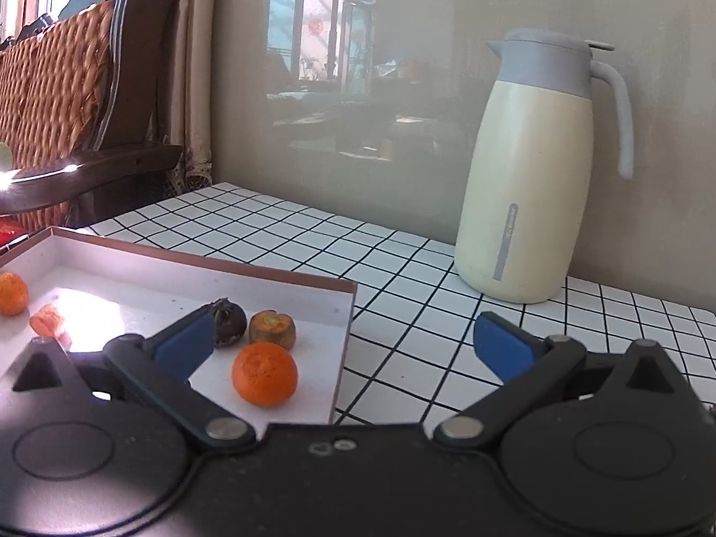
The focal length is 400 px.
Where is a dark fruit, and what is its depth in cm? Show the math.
Location: (229, 316)
Endpoints: (226, 298), (233, 344)
Apparent size = √((233 - 226)² + (344 - 298)²) = 47 px
Physical size ≈ 3.5 cm
Distance = focal length × physical size / apparent size = 400 × 3.5 / 47 = 29.8 cm
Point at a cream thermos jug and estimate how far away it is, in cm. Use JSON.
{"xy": [530, 173], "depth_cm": 34.5}
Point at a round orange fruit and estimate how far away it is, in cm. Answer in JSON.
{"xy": [8, 292], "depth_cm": 25.7}
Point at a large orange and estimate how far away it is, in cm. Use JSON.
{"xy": [265, 377], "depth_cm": 23.0}
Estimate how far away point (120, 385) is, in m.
0.071
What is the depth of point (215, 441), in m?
0.052
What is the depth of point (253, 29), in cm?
61.8
